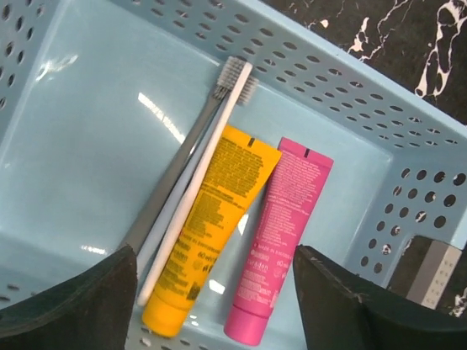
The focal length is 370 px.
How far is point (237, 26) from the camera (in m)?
0.198
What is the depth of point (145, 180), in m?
0.257
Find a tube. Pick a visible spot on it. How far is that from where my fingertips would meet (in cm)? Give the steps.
Where the fingertips would meet: at (201, 249), depth ≈ 14.9 cm
Tube: at (300, 174), depth ≈ 27.2 cm
Ahead = object depth - fingertip depth = 27.2 - 14.9 = 12.3 cm
Right of the fingertips ≈ 6.7 cm
Down from the fingertips ≈ -4.1 cm
Total distance = √(ahead² + right² + down²) = √(12.3² + 6.7² + (-4.1)²) = 14.6 cm
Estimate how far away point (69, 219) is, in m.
0.251
